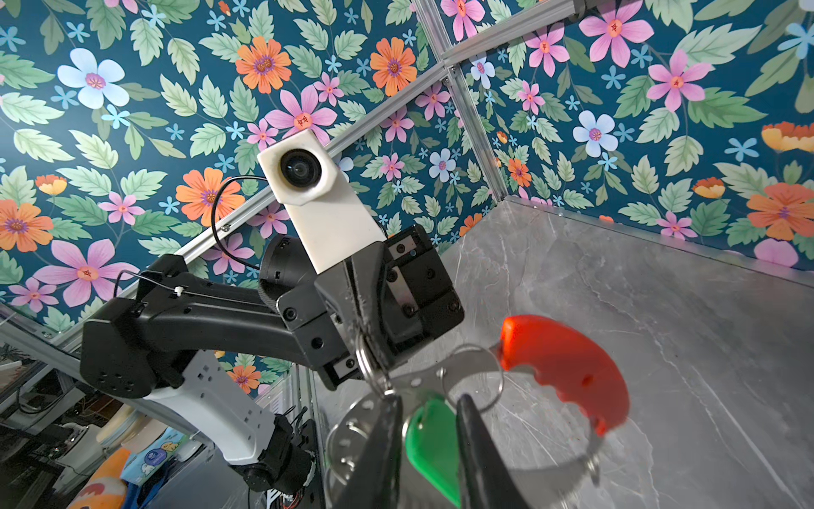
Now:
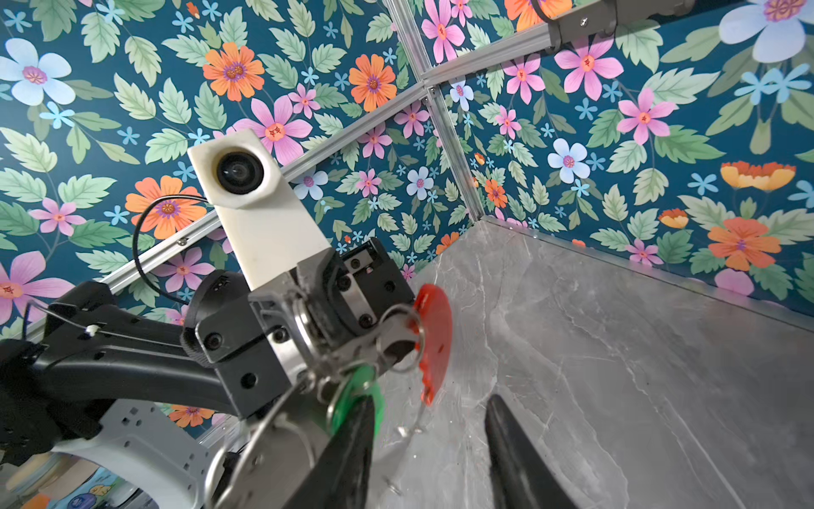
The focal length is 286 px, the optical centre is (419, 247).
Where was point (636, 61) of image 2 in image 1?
[668, 22]
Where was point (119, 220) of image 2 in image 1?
[171, 210]
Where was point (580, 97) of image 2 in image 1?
[606, 65]
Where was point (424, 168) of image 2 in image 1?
[446, 150]
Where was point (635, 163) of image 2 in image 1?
[667, 131]
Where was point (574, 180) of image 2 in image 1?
[601, 153]
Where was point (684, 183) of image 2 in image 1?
[721, 150]
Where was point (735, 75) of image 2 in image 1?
[778, 28]
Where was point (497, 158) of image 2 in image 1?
[520, 135]
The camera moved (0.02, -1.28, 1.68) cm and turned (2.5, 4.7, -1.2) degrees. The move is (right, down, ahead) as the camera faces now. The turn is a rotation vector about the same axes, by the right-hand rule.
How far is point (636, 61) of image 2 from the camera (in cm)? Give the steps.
Match in image 1: (668, 22)
Lens distortion: small, but non-square pixels can throw off triangulation
Depth ≈ 37.3 cm
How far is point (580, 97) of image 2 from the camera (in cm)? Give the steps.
Match in image 1: (606, 65)
Lens distortion: small, but non-square pixels can throw off triangulation
Depth ≈ 46.0 cm
